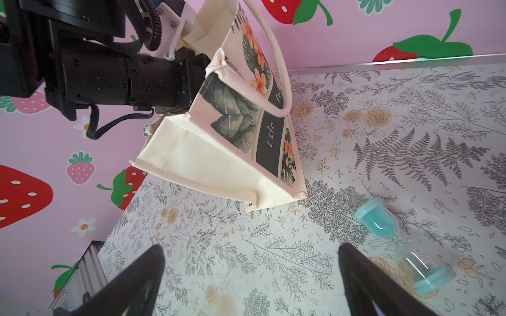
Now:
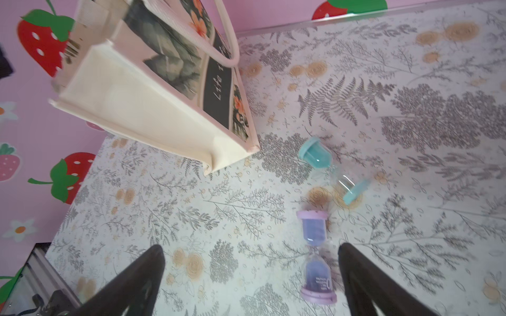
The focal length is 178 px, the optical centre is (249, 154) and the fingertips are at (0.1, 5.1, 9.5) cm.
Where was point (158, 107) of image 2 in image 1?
[215, 157]
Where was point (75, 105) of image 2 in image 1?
[147, 162]
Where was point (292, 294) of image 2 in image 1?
out of view
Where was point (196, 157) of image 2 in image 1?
[241, 198]
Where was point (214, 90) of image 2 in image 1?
[267, 139]
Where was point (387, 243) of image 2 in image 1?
out of view
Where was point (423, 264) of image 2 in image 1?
out of view
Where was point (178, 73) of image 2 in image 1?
[237, 128]
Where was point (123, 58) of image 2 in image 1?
[196, 125]
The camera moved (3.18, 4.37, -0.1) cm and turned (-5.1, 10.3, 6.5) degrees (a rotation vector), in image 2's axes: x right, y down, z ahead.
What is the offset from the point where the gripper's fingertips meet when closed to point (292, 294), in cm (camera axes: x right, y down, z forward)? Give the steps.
In image 1: out of view, so can't triangulate
Depth ≈ 25.5 cm
Right of the camera ≈ 6.1 cm
Down from the camera ≈ 18.8 cm
Offset = (right, down, depth) - fingertips = (6.1, 18.8, 25.5) - (0.1, 5.1, 9.5) = (6.0, 13.7, 16.0) cm
Would the fingertips close on that exact spot? no
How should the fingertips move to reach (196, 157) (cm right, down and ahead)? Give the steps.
In image 1: (241, 198)
Lens distortion: small, but non-square pixels can throw off triangulation
Depth ≈ 32.7 cm
Right of the camera ≈ -9.9 cm
Down from the camera ≈ 0.4 cm
Offset = (right, down, depth) - fingertips = (-9.9, 0.4, 32.7) - (0.1, 5.1, 9.5) = (-10.0, -4.7, 23.2) cm
Would the fingertips close on that exact spot? no
